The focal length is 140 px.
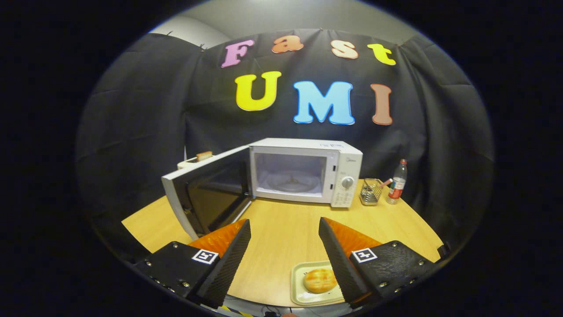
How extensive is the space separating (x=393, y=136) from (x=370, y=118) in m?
0.19

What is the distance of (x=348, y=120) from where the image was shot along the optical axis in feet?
2.33

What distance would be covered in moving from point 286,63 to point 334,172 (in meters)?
0.82

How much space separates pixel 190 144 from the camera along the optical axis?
2.995 feet

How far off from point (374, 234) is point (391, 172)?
568 mm

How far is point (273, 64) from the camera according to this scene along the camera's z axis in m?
0.71

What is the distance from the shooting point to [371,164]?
2.408 feet

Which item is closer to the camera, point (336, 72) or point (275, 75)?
point (336, 72)

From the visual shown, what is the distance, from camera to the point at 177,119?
0.77 metres

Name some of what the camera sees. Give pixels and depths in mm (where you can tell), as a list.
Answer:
- plastic bottle (397, 182): 438 mm
- pale tray (303, 293)
- bread roll (320, 280)
- glass turntable (292, 182)
- wooden table (281, 229): 378 mm
- toaster (195, 160)

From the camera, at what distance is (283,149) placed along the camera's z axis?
1.457ft

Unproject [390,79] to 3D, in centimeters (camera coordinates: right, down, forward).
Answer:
(66.7, -61.2, 56.1)

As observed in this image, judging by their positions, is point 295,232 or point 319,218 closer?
point 295,232

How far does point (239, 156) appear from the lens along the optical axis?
41.0cm

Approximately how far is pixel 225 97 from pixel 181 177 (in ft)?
2.79

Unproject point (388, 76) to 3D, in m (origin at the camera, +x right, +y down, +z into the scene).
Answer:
(0.657, -0.642, 0.557)

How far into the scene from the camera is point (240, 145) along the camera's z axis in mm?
882

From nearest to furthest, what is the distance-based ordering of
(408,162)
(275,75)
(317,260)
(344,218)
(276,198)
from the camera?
1. (317,260)
2. (344,218)
3. (276,198)
4. (408,162)
5. (275,75)
